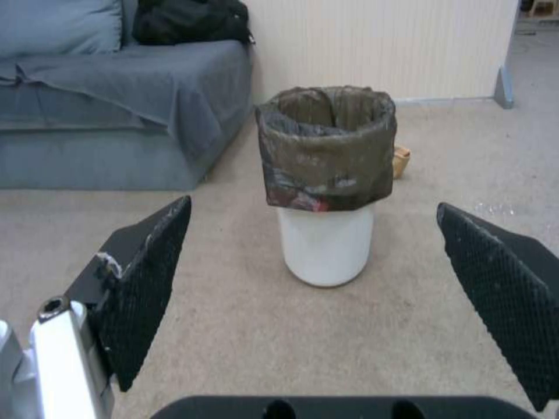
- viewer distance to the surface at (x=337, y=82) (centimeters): 146.6
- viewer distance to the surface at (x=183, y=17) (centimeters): 118.8
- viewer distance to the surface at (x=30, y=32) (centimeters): 119.7
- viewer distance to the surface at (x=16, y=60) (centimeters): 109.2
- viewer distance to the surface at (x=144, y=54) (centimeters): 105.5
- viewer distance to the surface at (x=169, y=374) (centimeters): 47.0
